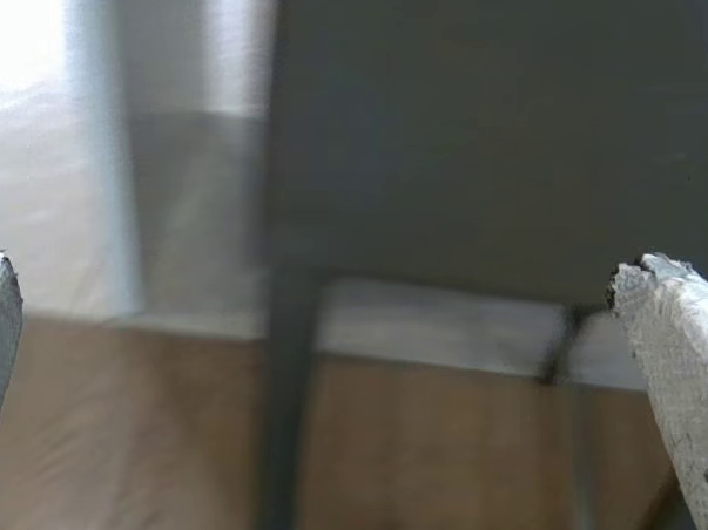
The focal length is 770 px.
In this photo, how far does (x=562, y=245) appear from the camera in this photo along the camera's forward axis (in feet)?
1.416

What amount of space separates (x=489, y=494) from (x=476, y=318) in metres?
0.303

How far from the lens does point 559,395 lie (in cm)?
109.8

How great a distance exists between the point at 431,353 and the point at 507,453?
183 millimetres

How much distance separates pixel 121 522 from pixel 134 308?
341mm

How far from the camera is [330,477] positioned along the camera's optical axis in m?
0.952

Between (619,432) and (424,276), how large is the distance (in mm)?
724

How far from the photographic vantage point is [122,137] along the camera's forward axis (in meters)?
0.949

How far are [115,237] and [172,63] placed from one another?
356 mm

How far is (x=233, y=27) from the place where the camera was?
5.821 feet

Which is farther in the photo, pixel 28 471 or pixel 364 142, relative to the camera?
pixel 28 471

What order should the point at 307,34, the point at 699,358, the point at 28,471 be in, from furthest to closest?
the point at 28,471 > the point at 307,34 > the point at 699,358

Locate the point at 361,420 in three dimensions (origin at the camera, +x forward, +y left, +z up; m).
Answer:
(1.022, -0.007, -0.207)

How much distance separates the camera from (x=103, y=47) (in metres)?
0.832

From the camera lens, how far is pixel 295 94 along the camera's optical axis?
375mm

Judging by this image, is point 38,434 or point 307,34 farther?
point 38,434

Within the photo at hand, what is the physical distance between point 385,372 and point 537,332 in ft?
0.817

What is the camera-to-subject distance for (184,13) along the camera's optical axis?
1251 mm

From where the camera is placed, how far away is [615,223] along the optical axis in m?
0.421

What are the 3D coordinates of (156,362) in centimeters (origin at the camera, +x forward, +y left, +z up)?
(104.4, 27.7, -13.6)

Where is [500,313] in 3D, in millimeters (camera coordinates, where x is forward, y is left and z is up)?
(1201, -218, -75)

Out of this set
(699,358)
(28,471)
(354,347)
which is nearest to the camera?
(699,358)
